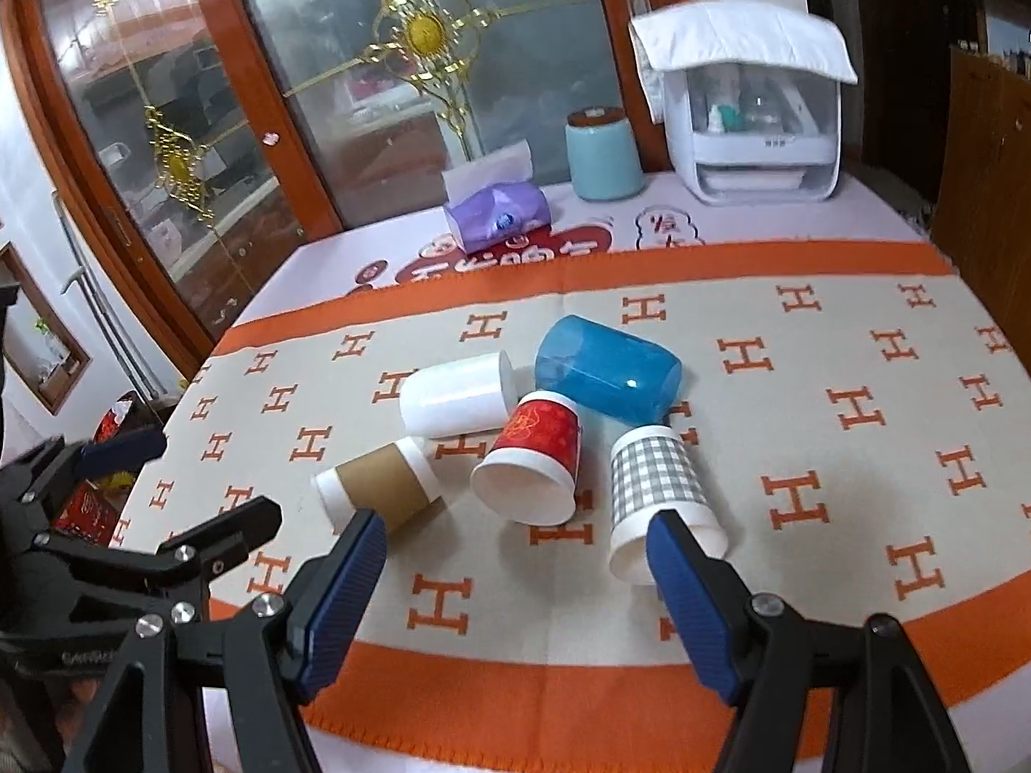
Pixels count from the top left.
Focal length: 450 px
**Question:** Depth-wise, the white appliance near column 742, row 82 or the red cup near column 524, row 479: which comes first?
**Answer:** the red cup

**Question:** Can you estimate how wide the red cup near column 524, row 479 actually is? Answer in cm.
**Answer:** ~6.0 cm

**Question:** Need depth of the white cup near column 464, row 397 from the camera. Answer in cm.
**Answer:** ~34.8 cm

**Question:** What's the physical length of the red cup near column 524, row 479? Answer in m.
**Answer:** ~0.093 m

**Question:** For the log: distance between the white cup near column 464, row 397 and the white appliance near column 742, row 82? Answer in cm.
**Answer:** ~54.5 cm

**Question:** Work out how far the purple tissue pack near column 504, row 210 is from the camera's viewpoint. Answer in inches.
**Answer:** ~22.8 in

